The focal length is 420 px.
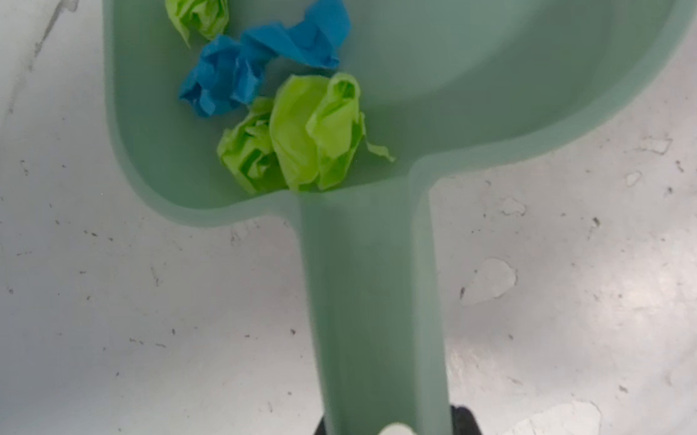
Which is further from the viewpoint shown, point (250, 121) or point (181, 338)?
point (181, 338)

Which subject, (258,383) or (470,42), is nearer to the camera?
(470,42)

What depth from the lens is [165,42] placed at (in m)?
0.14

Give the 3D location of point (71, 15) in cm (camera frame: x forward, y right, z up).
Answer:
(16.3, -9.8, 6.8)

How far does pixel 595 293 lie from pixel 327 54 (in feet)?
0.33

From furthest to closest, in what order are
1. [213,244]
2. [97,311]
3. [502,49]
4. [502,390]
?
[97,311] > [213,244] > [502,390] > [502,49]

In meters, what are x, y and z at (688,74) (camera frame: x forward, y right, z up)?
(0.097, 0.087, 0.034)

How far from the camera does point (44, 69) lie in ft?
0.56

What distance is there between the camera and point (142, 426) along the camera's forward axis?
0.19 metres

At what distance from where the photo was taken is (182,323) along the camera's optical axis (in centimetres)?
17.1

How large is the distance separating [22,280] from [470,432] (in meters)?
0.20

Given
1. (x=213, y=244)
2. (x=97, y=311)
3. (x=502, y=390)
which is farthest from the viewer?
(x=97, y=311)

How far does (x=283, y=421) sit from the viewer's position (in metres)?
0.16

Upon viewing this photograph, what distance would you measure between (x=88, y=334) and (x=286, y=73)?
136mm

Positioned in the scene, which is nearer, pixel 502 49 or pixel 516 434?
pixel 502 49

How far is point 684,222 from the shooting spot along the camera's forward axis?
10.3cm

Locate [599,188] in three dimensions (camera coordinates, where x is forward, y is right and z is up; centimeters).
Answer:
(10.9, 7.0, 0.7)

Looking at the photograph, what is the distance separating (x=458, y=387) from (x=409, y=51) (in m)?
0.10

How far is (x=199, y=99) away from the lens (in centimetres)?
13.1

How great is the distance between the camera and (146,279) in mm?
173

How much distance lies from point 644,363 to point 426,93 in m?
0.10

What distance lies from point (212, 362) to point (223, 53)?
10.6cm

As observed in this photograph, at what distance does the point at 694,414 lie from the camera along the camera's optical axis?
0.11 m
